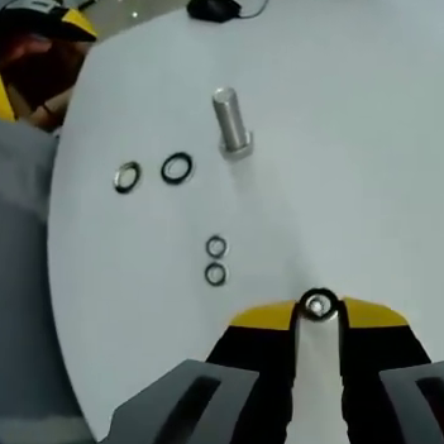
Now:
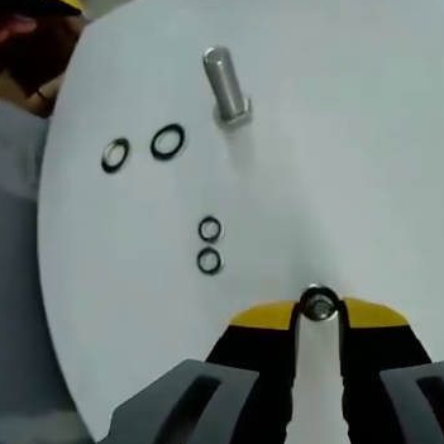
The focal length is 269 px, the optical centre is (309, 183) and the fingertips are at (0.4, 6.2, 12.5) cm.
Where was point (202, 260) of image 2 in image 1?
[209, 273]
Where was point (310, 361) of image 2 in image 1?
[310, 361]
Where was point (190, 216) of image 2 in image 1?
[197, 236]
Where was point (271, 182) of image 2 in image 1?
[270, 206]
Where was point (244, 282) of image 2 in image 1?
[247, 292]
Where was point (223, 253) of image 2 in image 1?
[228, 267]
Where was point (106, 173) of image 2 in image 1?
[118, 194]
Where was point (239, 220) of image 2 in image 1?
[244, 238]
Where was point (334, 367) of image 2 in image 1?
[334, 367]
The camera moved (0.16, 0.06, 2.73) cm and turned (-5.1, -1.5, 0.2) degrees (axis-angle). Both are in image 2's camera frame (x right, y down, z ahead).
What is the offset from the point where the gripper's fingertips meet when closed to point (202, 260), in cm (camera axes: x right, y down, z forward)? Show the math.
Same point in image 1: (209, 273)
Lens distortion: large, but it mostly cancels out here
Without the rotation = (209, 273) rotated by (5.1, 1.5, -0.2) degrees = (220, 247)
Disparity in x = 220 - 202 = 18 px
Pixels from centre = 220 - 309 = -89 px
Depth = (focal length * move right - pixels from centre * move ahead) / disparity = (269 * 0.16 - (-89) * 2.73) / 18 = (43.04 - (-242.97)) / 18 = 286.01 / 18 = 15.9 cm
Right of the camera: about -6.9 cm
Down from the camera: about 5.0 cm
Offset = (right, down, depth) - fingertips = (-6.9, 5.0, 15.9) - (0.4, 6.2, 12.5) = (-7.3, -1.2, 3.4) cm
Is that point where the fingertips would close? no
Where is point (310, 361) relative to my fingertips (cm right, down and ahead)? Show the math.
Same point in image 1: (310, 361)
Lens distortion: too large to triangulate
Depth by eye: about 14.1 cm
Right of the camera: about 0.0 cm
Down from the camera: about 11.0 cm
Offset = (right, down, depth) - fingertips = (0.0, 11.0, 14.1) - (0.4, 6.2, 12.5) = (-0.4, 4.8, 1.6) cm
Is that point where the fingertips would close? no
